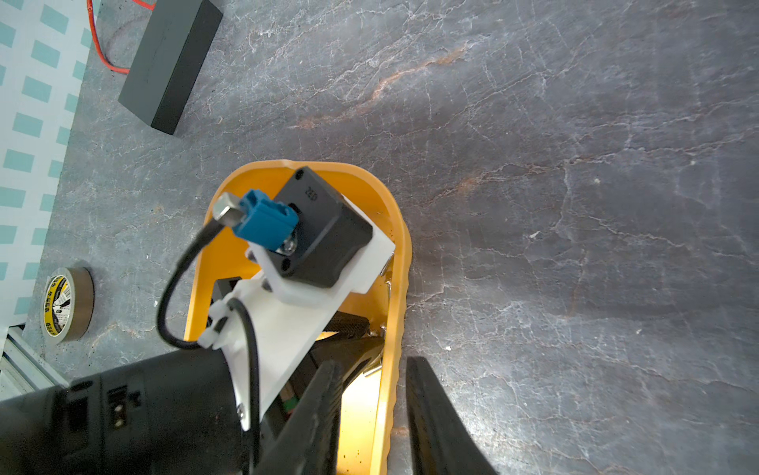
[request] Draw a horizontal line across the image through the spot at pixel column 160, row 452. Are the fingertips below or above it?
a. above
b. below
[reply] a.
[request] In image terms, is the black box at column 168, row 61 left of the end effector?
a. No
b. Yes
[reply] b.
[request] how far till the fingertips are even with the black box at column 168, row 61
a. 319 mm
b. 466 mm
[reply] a.
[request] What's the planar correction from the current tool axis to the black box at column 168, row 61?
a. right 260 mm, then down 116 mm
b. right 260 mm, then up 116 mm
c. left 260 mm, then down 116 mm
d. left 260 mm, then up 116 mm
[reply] d.
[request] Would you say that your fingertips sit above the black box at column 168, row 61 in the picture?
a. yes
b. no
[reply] b.
